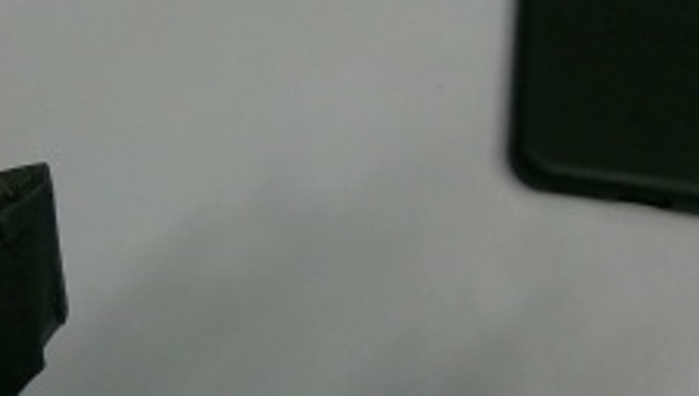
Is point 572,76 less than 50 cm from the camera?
Yes.
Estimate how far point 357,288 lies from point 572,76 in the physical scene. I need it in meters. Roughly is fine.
I get 0.10 m.
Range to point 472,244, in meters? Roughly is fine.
Looks like 0.20 m.
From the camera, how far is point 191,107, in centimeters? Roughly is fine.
About 22 cm.
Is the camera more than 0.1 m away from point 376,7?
Yes.
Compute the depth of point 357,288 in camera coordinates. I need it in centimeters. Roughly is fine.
Estimated at 19 cm.
